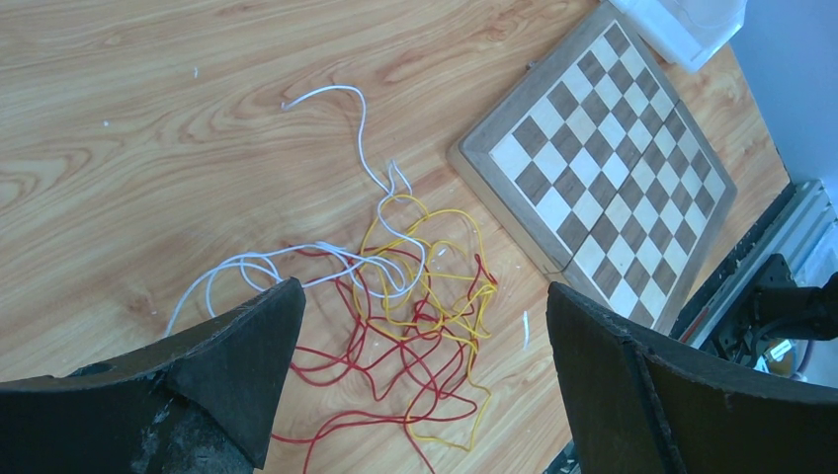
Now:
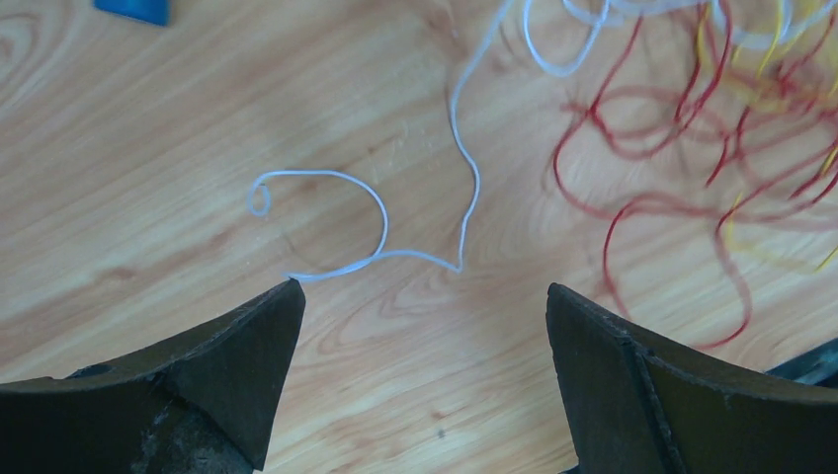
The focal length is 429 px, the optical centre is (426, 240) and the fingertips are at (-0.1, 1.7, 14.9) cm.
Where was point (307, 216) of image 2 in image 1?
out of view
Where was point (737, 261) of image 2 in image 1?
[429, 450]
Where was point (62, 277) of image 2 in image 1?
out of view
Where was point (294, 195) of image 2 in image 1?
out of view
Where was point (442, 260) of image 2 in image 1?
out of view
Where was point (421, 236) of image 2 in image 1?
out of view
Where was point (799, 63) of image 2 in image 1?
[424, 301]
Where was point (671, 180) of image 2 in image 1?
[359, 397]
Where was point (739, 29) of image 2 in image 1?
[374, 291]
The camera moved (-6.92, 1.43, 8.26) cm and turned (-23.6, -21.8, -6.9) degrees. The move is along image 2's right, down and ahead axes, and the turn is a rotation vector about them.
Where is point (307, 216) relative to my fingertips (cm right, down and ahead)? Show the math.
Same point in image 1: out of view, so can't triangulate
Estimated depth ~ 22.8 cm
Right of the camera = (x - centre x) * depth / focal length = (307 - 426) * 22.8 / 429 = -6.3 cm
Down from the camera = (y - centre y) * depth / focal length = (216 - 240) * 22.8 / 429 = -1.3 cm
Offset = (right, down, depth) - fingertips = (-6.3, -1.3, 22.8) - (-0.1, 1.7, 14.9) = (-6.2, -3.0, 7.9) cm
Is that point where the fingertips would close? no
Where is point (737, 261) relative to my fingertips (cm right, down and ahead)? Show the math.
Same point in image 1: (429, 450)
Lens distortion: small
Corrected for the turn = (429, 450) rotated by (23.6, 21.8, 6.9) degrees = (579, 273)
Shift in x = 579 - 737 = -158 px
Pixels from centre = 579 - 426 = 153 px
Depth = (focal length * move right - pixels from centre * move ahead) / shift = (429 * (-6.92) - 153 * 8.26) / (-158) = (-2968.68 - 1263.78) / (-158) = -4232.46 / (-158) = 26.8 cm
Right of the camera ~ 19.7 cm
Down from the camera ~ 1.3 cm
Offset = (right, down, depth) - fingertips = (19.7, 1.3, 26.8) - (-0.1, 1.7, 14.9) = (19.8, -0.4, 11.9) cm
Is that point where the fingertips would close? no
